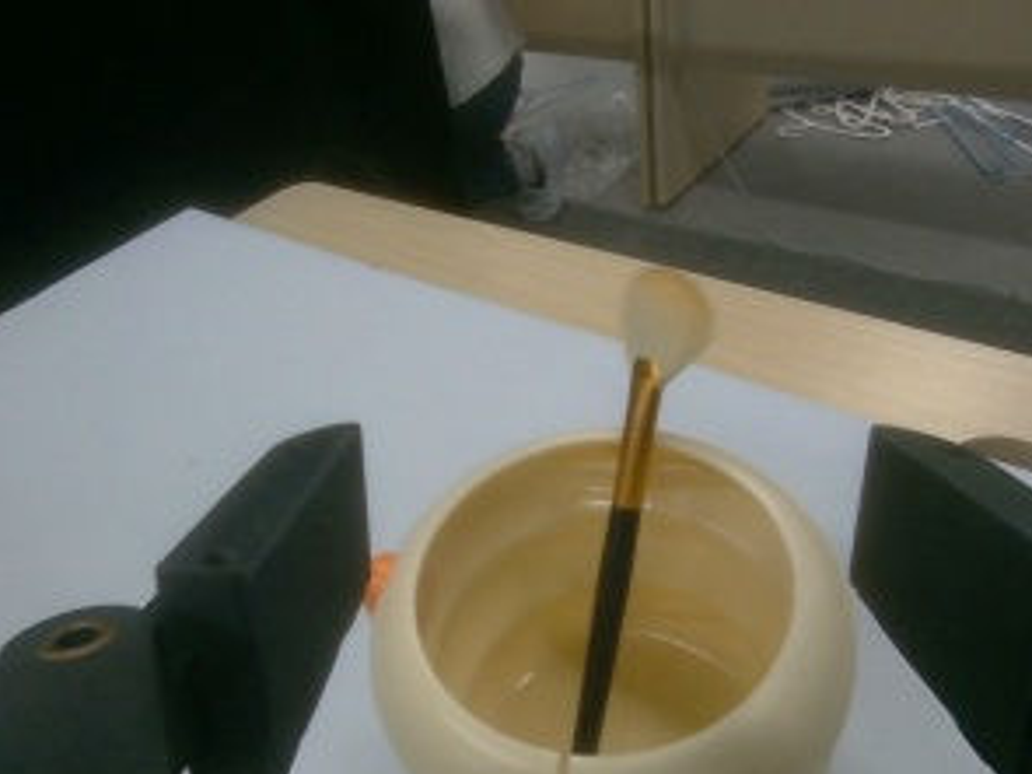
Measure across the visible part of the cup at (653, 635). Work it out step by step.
Actual span ≈ 9.7 cm
Edges: (376, 635), (851, 635)
Span in pixels = 851 − 376 = 475 px
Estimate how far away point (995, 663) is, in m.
0.075
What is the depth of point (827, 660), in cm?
14.4
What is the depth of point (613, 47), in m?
1.640
